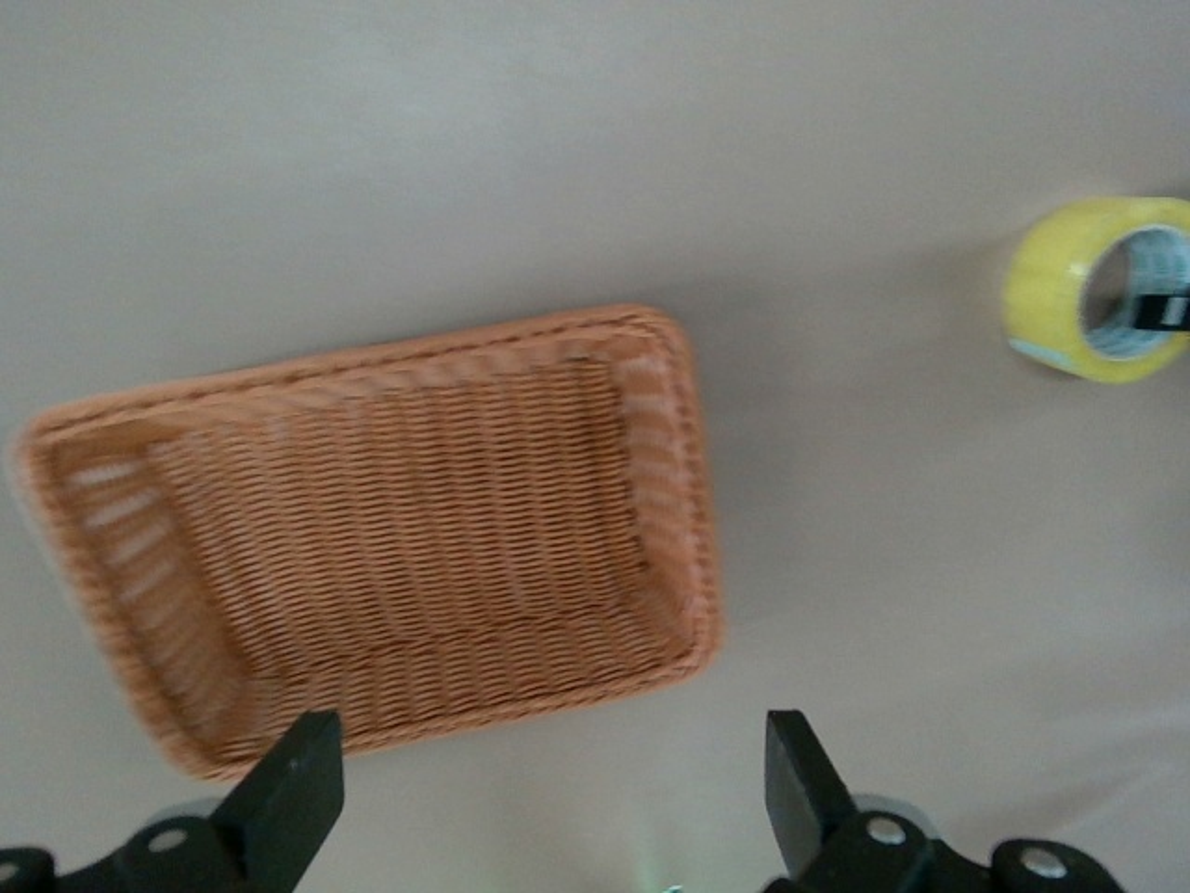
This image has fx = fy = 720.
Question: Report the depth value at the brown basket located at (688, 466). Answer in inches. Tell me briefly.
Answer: The distance from the camera to the brown basket located at (688, 466) is 16.1 inches.

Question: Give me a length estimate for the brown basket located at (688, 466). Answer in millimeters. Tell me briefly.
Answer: The longest visible dimension of the brown basket located at (688, 466) is 344 millimeters.

